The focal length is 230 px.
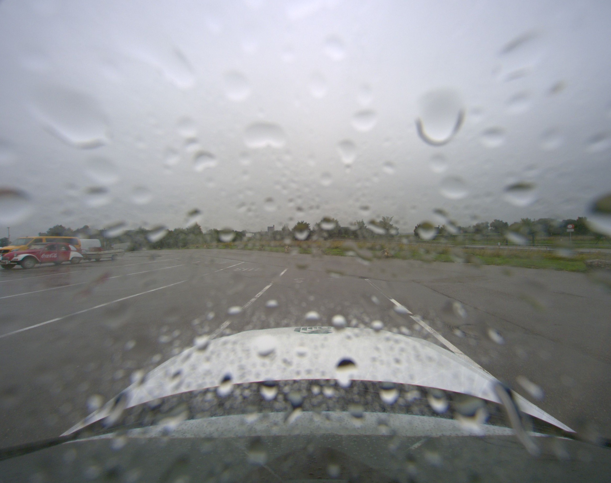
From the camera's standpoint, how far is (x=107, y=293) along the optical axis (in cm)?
684

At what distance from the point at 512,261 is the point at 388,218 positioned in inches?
2244

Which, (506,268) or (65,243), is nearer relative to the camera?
(506,268)

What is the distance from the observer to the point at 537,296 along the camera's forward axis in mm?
5566

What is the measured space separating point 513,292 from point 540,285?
1386mm

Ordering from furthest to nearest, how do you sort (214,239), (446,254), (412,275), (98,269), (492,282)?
(214,239)
(98,269)
(446,254)
(412,275)
(492,282)

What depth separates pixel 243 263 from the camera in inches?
599

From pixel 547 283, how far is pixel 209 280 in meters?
11.5

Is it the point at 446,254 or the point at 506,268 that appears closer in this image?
the point at 506,268

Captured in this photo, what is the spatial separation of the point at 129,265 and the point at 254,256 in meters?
9.23

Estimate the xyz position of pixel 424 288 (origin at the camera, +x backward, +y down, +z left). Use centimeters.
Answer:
(-710, 147, -356)

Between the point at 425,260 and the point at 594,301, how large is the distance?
8.69m

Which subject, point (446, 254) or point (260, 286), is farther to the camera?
point (446, 254)

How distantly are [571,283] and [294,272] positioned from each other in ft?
31.1

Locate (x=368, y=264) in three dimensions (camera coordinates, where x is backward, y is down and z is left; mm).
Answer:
(-12772, 1366, -3256)

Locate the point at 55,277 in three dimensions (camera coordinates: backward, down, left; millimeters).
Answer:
(-14494, 2369, 16123)

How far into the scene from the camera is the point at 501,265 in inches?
423

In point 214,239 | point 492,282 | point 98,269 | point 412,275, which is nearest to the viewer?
point 492,282

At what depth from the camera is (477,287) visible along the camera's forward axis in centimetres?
669

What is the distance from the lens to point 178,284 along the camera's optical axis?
836cm

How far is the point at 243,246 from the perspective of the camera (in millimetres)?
32023

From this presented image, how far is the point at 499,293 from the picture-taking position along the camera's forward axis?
19.8 ft

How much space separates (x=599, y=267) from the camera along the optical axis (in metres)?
7.76
